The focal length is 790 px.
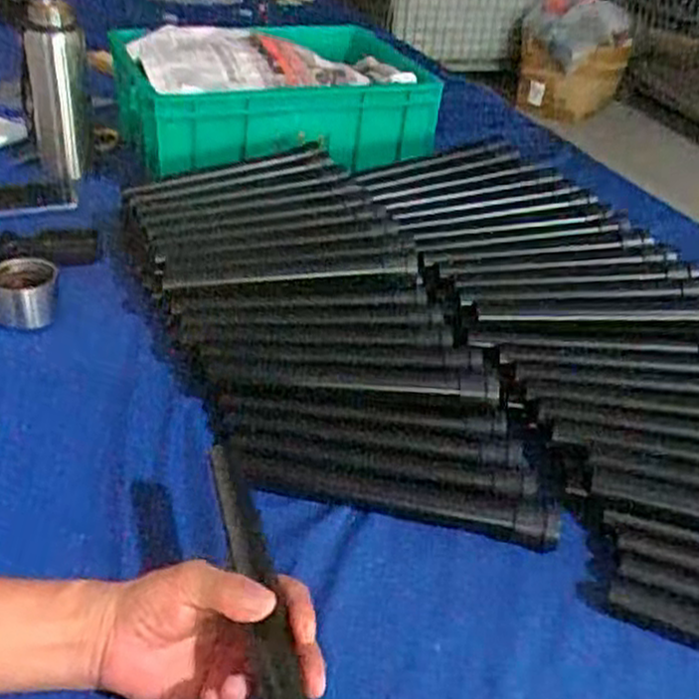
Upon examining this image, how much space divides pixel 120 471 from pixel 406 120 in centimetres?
58.5

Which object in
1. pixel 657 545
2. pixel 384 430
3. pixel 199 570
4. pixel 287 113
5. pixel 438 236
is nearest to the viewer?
pixel 199 570

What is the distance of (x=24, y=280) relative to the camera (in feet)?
2.392

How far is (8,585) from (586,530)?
395 millimetres

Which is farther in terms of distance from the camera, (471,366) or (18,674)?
(471,366)

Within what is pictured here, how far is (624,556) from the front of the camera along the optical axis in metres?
0.573

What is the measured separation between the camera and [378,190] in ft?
2.944

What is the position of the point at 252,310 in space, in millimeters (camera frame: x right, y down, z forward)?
(-93, -37, 758)

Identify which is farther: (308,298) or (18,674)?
(308,298)

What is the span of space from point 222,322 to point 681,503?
0.419m

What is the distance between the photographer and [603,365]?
0.718 m

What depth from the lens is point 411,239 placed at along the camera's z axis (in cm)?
82.8

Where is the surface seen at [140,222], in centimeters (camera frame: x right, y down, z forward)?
(-22.4, -13.6, 84.8)

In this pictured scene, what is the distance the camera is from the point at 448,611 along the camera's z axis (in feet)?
1.798

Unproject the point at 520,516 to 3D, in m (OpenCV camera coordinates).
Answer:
(0.128, 0.125, 0.593)

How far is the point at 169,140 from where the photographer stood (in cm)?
91.8

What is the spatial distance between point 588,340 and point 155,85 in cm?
55.4

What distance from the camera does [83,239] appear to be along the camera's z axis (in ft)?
2.819

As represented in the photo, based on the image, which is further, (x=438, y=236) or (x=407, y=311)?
(x=438, y=236)

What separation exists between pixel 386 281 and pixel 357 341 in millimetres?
74

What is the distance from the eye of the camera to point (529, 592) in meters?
0.557

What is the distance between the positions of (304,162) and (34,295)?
1.156 feet

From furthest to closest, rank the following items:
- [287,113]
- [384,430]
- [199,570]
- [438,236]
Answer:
[287,113]
[438,236]
[384,430]
[199,570]
